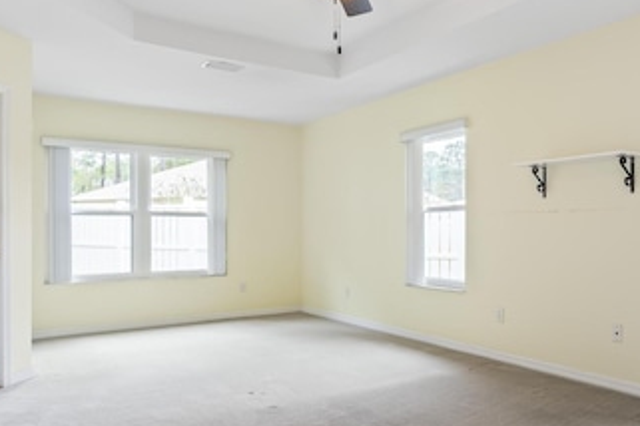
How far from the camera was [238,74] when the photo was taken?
212 inches

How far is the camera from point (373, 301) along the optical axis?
20.6ft

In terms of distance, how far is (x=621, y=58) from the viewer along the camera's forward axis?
3.64 metres

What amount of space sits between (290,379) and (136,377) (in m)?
1.15

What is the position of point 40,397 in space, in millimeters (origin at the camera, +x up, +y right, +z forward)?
(-1193, -1748, 4151)

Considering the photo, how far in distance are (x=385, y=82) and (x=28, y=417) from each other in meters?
3.72

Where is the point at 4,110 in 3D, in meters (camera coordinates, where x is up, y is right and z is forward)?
(0.69, -2.07, 4.43)

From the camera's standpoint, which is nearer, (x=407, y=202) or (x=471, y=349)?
(x=471, y=349)

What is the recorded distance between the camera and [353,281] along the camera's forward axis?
6.65 m

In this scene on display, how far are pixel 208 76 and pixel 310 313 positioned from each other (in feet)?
10.7

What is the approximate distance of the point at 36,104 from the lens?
6.33 m

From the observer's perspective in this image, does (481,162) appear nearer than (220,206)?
Yes

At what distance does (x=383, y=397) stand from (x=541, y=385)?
1.10 m

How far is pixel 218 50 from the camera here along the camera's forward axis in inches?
192

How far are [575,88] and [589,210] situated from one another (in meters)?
0.88

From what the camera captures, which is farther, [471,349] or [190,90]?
[190,90]

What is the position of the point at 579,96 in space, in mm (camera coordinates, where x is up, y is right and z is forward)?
(828, 1838, 3944)

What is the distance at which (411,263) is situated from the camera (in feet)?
18.9

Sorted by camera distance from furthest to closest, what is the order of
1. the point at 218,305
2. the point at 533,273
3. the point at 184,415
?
the point at 218,305 > the point at 533,273 > the point at 184,415

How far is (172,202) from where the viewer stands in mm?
7112

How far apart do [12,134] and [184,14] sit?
1427mm

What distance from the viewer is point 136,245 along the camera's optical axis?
22.6 ft

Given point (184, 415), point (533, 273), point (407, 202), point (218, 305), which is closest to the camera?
point (184, 415)
